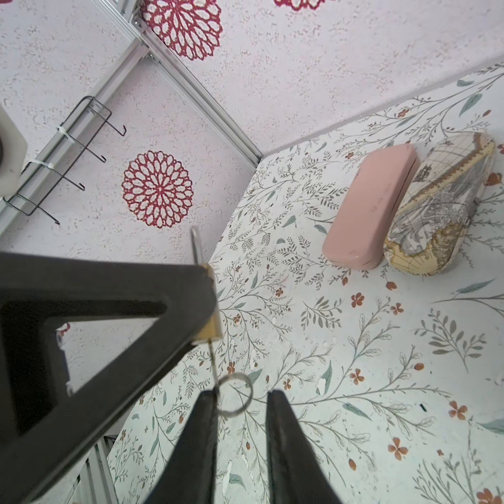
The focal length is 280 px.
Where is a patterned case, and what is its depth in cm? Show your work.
Pixel: (437, 207)
Endpoints: (411, 273), (466, 132)
Span in the image = sqrt((466 - 411)**2 + (273 - 132)**2) = 151 px
True span ~ 15.8 cm
Depth = focal length * true span / span in the image = 280 * 15.8 / 151 = 29.3 cm
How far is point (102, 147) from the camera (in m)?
0.60
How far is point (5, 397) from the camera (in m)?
0.07
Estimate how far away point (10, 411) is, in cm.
7.1
